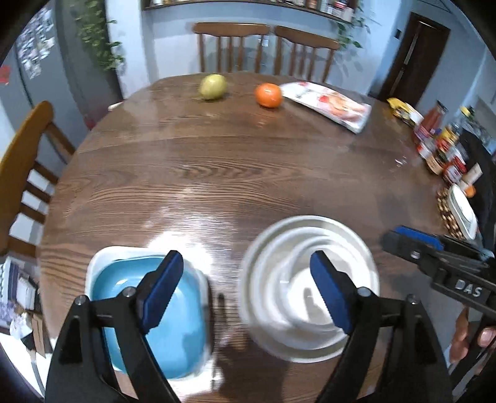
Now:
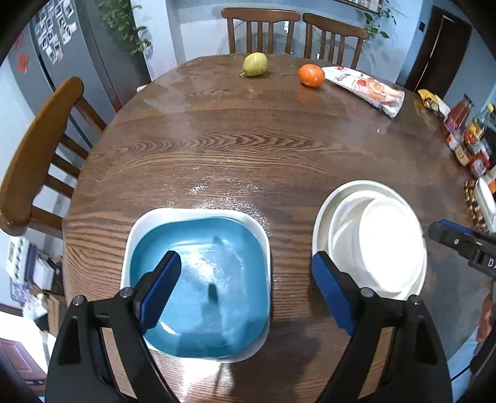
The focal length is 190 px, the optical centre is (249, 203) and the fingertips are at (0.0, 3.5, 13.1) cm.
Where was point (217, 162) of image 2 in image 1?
[170, 195]
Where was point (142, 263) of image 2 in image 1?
[101, 295]
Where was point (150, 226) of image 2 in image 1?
[107, 262]
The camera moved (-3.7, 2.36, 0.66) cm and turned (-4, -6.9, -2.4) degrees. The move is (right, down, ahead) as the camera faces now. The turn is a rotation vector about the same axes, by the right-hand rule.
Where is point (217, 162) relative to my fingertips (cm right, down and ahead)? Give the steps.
Same point in image 1: (170, 195)
Lens distortion: too large to triangulate
Depth ≈ 24.6 cm
Right of the camera = (x - centre x) * depth / focal length = (217 - 249) * 24.6 / 190 = -4.1 cm
Down from the camera = (y - centre y) * depth / focal length = (162 - 203) * 24.6 / 190 = -5.3 cm
Offset = (right, down, depth) - fingertips = (-4.1, -5.3, 24.6) - (0.0, 3.5, 13.1) = (-4.1, -8.8, 11.5) cm
Is that point where the fingertips would close? no
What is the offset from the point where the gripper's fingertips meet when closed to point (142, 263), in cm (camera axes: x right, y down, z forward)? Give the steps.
Same point in image 1: (101, 295)
Lens distortion: too large to triangulate
Depth ≈ 16.0 cm
Right of the camera ≈ -10.6 cm
Down from the camera ≈ 6.0 cm
Offset = (right, down, depth) - fingertips = (-10.6, 6.0, 16.0) - (0.0, 3.5, 13.1) = (-10.6, 2.5, 2.9) cm
Is that point where the fingertips would close? no
